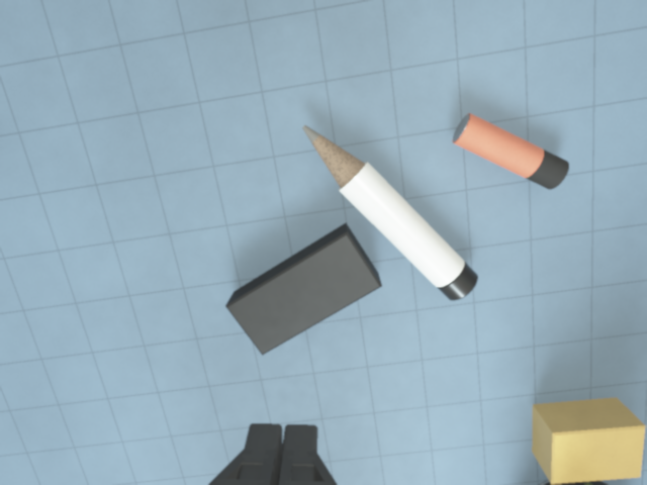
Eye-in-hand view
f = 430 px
Input: Which is further off, the point at 524,404 or the block at 304,289?
Output: The point at 524,404.
Input: What's the straight distance from the battery at 511,152 over to the marker at 396,219?
Output: 57 mm.
Input: Estimate depth: the marker at 396,219.
Output: 191 mm.
Input: Estimate the camera's range to the battery at 511,152.
Output: 186 mm.
Input: Would you say the point at 440,17 sits under 400 mm away from the camera? Return a boolean.
Output: True
